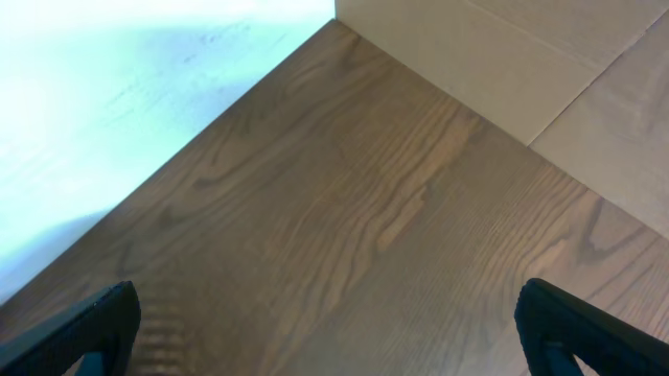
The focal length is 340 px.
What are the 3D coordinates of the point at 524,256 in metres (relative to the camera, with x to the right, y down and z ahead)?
(0.265, 0.096, 0.463)

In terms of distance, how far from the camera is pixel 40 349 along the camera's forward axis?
0.062 m

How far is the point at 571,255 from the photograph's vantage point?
459 millimetres

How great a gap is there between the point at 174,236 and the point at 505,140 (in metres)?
0.529

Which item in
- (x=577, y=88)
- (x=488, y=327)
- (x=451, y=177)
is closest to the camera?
(x=577, y=88)

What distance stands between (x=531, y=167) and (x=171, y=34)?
53.0 centimetres

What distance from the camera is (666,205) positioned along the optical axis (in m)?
0.421

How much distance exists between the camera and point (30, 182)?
1.325ft

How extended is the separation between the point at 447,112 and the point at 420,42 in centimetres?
11.8

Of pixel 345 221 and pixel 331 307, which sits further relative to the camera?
pixel 345 221

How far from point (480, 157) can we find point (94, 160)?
55.0 centimetres

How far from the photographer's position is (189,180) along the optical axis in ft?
1.773

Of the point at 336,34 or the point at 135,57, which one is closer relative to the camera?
the point at 135,57

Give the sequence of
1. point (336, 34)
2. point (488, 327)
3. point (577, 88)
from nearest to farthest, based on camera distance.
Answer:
point (577, 88) < point (488, 327) < point (336, 34)

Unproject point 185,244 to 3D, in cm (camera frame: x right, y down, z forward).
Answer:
(-21.8, 8.7, 50.5)

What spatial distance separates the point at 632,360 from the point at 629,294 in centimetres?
51.3

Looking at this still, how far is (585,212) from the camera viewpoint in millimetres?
477

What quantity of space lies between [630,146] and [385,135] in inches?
12.09

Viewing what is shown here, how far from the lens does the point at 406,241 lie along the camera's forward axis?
1.582ft

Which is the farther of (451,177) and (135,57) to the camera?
(451,177)

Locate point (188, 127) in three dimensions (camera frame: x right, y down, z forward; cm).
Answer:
(-22.9, -9.4, 54.1)

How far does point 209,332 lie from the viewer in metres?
0.459

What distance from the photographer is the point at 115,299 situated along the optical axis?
3.26 inches
